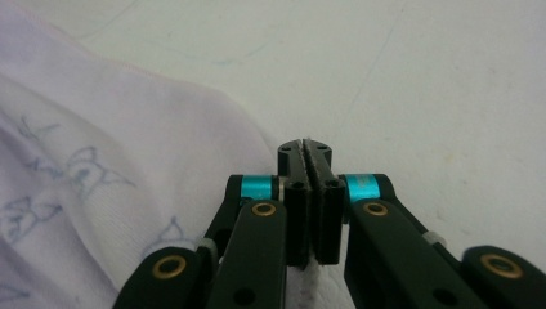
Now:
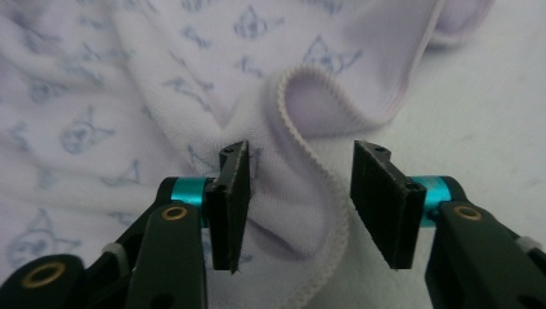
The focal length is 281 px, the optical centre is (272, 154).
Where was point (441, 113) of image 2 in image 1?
hidden
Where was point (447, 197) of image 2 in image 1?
on the gripper
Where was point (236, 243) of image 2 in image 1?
on the gripper
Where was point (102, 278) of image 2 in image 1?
on the gripper
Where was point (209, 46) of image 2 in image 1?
[117, 188]
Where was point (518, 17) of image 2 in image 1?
[433, 134]
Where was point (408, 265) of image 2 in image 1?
on the gripper
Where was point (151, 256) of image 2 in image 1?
on the gripper
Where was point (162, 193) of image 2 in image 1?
on the gripper
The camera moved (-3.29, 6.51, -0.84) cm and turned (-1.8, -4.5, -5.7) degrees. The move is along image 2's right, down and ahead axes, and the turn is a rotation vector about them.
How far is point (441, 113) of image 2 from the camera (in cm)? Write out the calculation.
In image 1: hidden, so can't triangulate
Depth by eye ≈ 12.4 cm
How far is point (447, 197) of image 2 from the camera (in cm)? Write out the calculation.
In image 1: it moves with the camera, so can't triangulate
Depth by eye ≈ 7.1 cm
